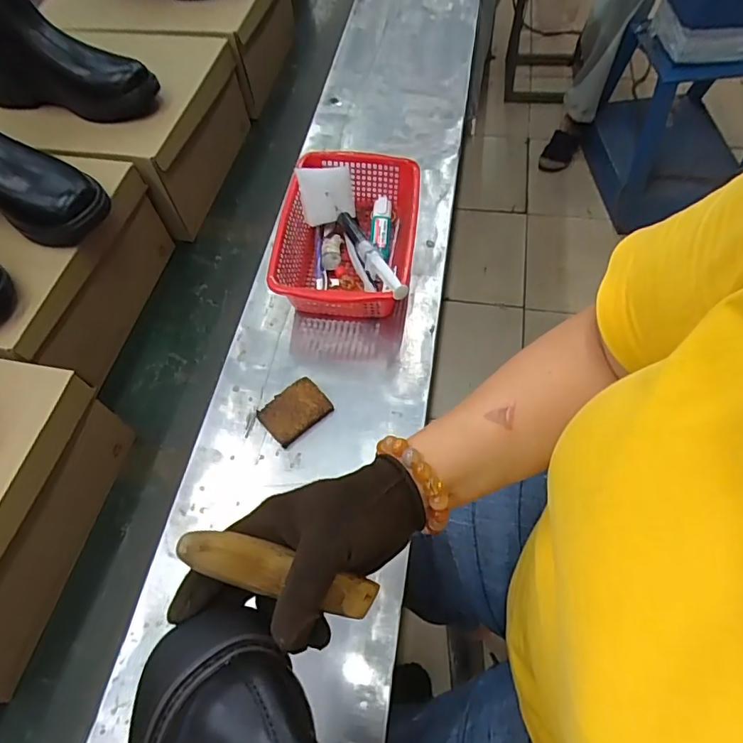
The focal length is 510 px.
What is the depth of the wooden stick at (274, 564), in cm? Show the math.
Edge pixels: (178, 540), (372, 605)
Actual span ~ 11.4 cm
Span in pixels = sqrt((372 - 178)**2 + (605 - 540)**2) = 205 px
Distance = focal length * actual span / span in pixels = 510 * 11.4 / 205 = 28.4 cm
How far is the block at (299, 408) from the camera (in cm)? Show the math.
Edge pixels: (268, 432), (321, 390)
Actual span ~ 6.9 cm
Span in pixels = sqrt((321 - 268)**2 + (432 - 390)**2) = 68 px
Distance = focal length * actual span / span in pixels = 510 * 6.9 / 68 = 51.8 cm
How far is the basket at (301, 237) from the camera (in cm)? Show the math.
Edge pixels: (343, 150), (343, 319)
Actual span ~ 20.0 cm
Span in pixels = 319 - 150 = 169 px
Distance = focal length * actual span / span in pixels = 510 * 20.0 / 169 = 60.4 cm
